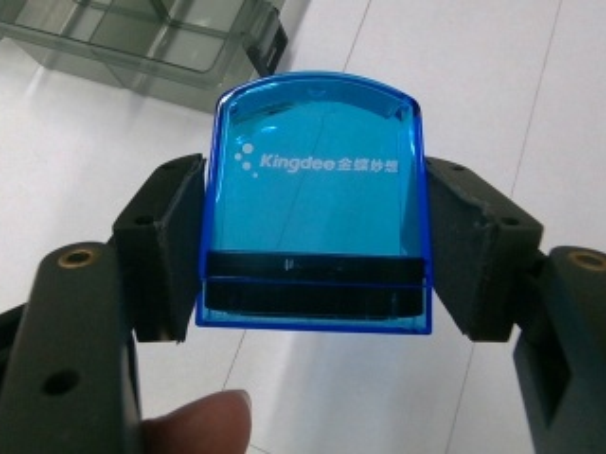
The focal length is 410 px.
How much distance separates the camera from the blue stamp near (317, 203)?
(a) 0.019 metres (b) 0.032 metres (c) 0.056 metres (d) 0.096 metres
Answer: d
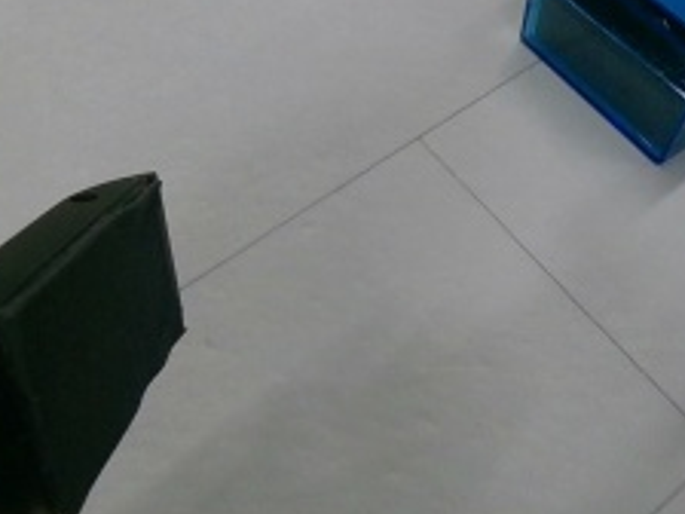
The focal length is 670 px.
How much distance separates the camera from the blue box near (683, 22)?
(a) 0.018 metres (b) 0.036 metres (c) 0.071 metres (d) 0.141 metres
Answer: d
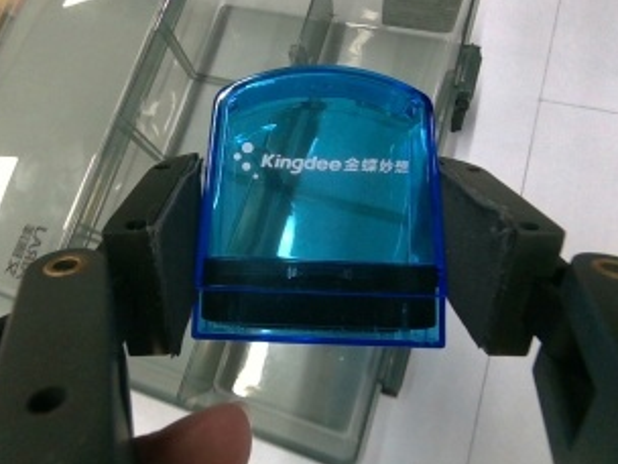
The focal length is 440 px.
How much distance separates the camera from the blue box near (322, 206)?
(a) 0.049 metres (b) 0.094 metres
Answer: b
